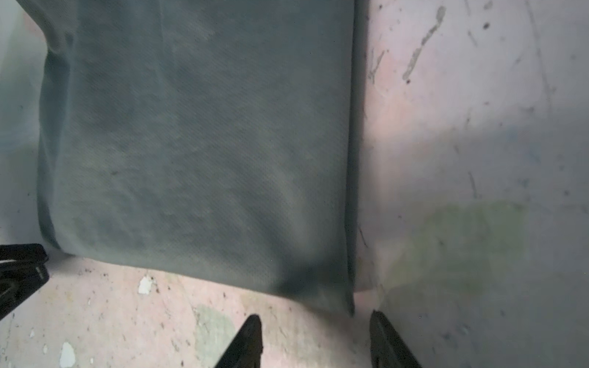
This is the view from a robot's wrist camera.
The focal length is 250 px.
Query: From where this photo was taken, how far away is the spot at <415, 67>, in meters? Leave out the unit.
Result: 0.09
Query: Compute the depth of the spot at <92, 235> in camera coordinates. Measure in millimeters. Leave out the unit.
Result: 168
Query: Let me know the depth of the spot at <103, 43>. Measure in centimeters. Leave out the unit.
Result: 16
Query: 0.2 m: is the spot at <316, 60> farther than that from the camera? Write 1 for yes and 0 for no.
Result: 0
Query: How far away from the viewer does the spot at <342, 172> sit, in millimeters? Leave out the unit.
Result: 101
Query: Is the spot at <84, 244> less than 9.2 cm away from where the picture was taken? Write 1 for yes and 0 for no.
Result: 0
